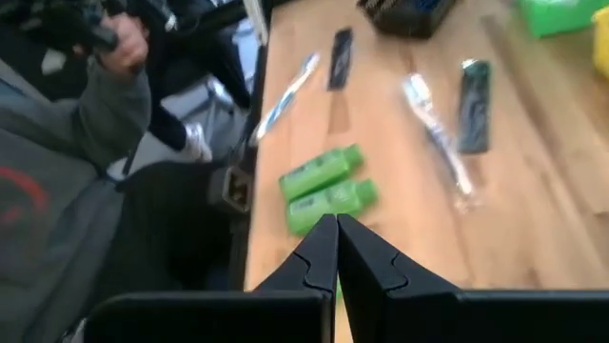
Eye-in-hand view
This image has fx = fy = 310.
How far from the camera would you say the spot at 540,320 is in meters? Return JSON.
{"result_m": 0.035}
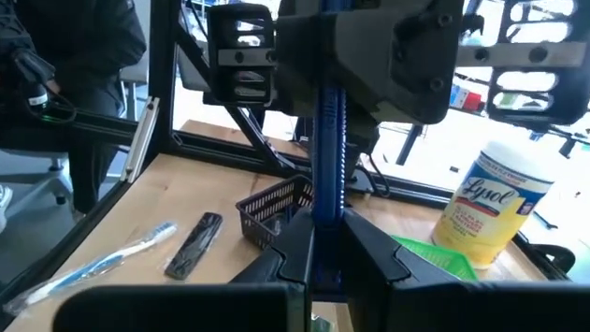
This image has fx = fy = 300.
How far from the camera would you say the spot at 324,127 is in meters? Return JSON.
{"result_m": 0.096}
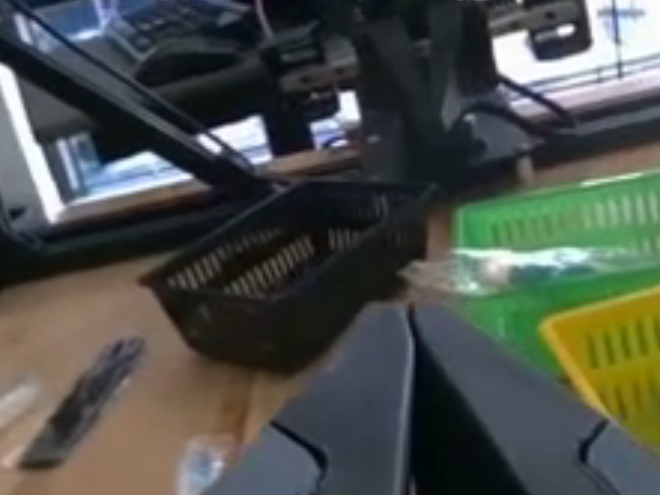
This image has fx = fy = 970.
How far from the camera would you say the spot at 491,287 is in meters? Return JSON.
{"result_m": 0.389}
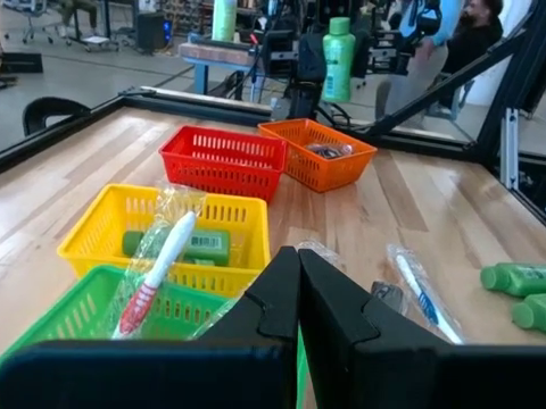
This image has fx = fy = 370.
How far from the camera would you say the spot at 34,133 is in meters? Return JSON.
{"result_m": 0.534}
